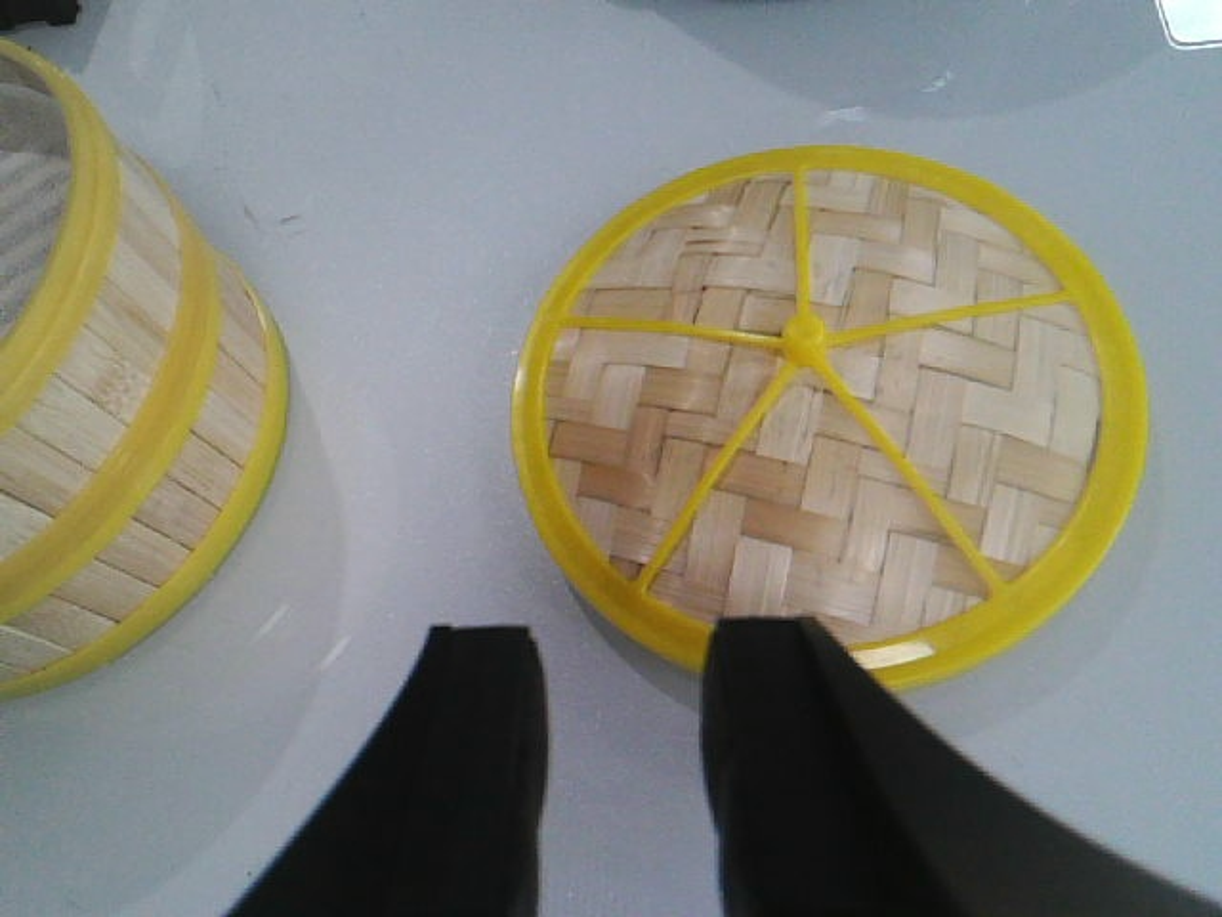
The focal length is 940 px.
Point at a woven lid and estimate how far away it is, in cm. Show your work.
Pixel: (829, 386)
Opposite edges: (520, 382), (1141, 441)
Span in pixels = √((1141 − 520)² + (441 − 382)²) = 624 px
True span ≈ 21.5 cm
Depth = focal length × true span ÷ span in pixels = 940 × 21.5 ÷ 624 = 32.4 cm
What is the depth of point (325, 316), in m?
0.421
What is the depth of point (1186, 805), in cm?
28.0
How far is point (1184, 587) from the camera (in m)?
0.307
